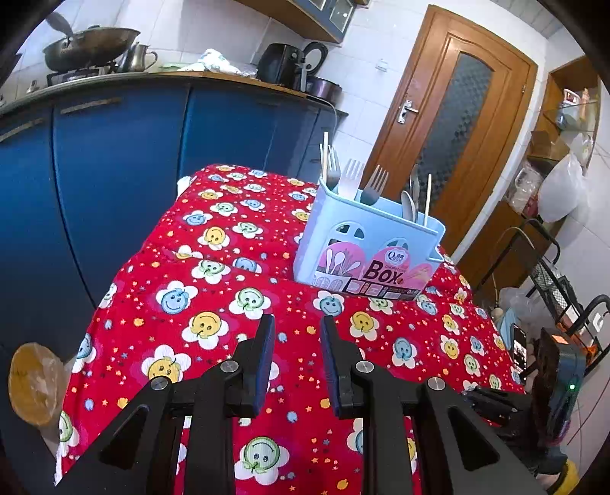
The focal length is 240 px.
The picture puts the spot at pixel (482, 313) at a depth of 0.340 metres.
The picture puts the spot at pixel (288, 425) at a depth of 0.145 metres.
The picture puts the spot at pixel (260, 421) at a depth of 0.142 metres.
The picture puts the spot at pixel (355, 72) at a depth of 1.189 metres.
The picture puts the spot at pixel (143, 342) at a depth of 0.153 metres.
The picture puts the spot at pixel (145, 326) at a depth of 0.165 metres.
In the real scene, the spot at pixel (143, 342) and the spot at pixel (288, 425) are separated by 0.132 metres, point to point.
From the viewpoint of this photo, the spot at pixel (312, 305) is 0.247 metres away.
